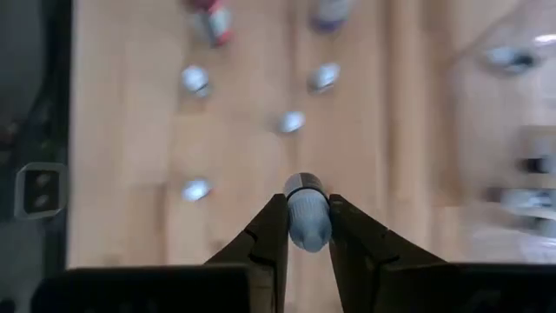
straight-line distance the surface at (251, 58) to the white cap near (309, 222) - 9.3in
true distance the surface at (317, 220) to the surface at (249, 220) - 7.8in
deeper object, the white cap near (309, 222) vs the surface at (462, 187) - the surface at (462, 187)
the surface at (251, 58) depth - 11.4in
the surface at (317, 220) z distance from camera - 3.7in
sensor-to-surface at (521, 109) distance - 11.9in
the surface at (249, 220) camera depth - 11.1in
